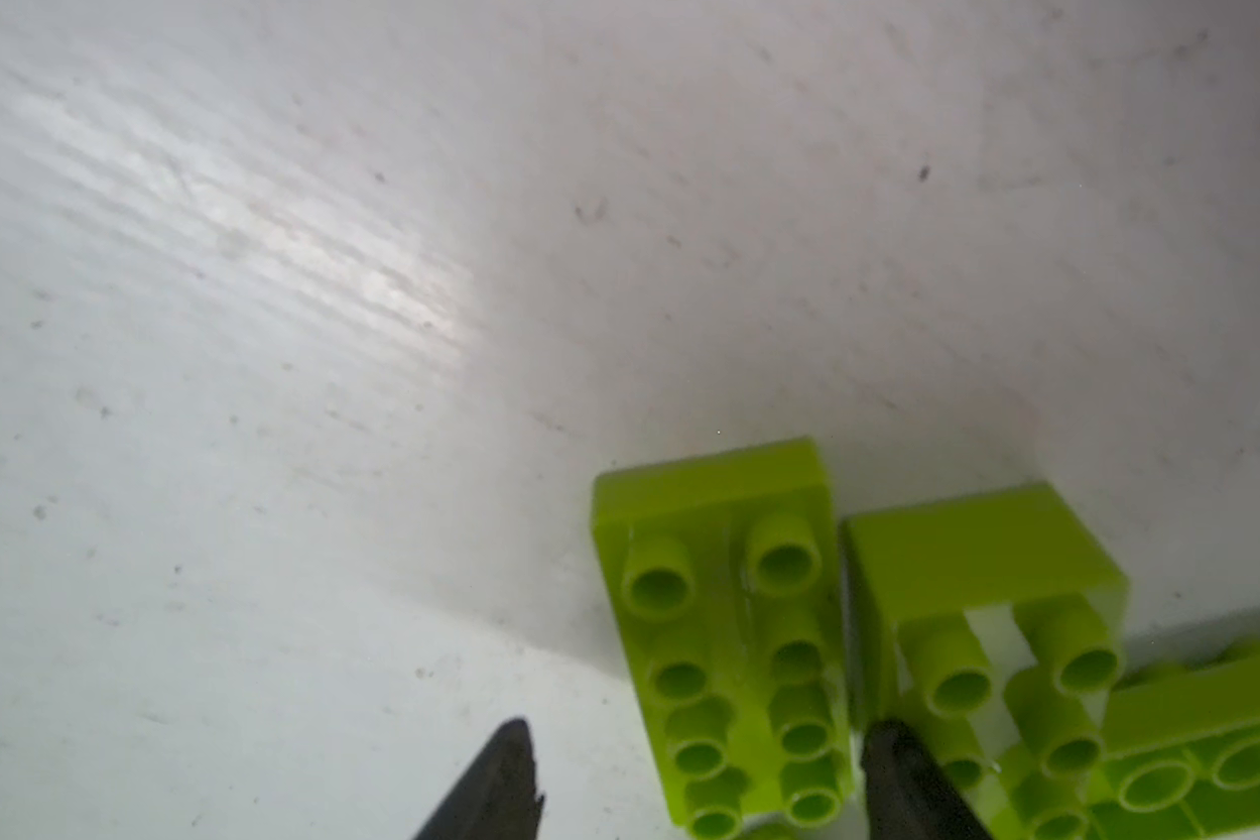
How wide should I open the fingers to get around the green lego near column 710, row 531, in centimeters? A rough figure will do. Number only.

3

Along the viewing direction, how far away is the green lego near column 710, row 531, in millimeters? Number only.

88

